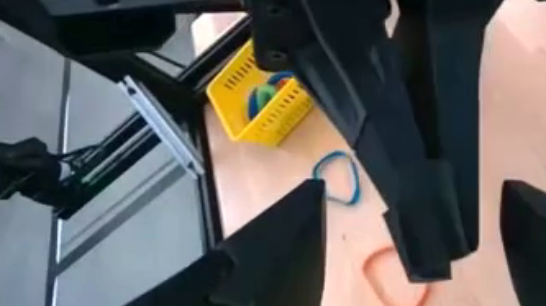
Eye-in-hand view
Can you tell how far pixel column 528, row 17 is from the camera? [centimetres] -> 44.9 centimetres
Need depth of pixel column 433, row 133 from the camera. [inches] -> 4.8 inches
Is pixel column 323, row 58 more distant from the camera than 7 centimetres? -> Yes
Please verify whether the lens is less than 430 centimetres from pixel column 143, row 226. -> Yes
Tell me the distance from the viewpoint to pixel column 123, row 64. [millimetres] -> 683 millimetres
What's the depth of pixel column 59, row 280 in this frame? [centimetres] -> 247.3 centimetres
